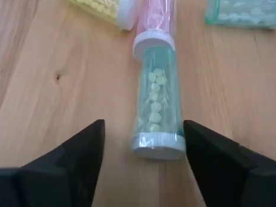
how far left right up down to get on the teal translucent bottle at pixel column 157, row 99
A rough figure will do.

5 mm right and 20 mm up should do it.

If I'm looking through this camera, how far away is the teal translucent bottle at pixel column 157, row 99? A rough figure will do.

Around 101 mm.

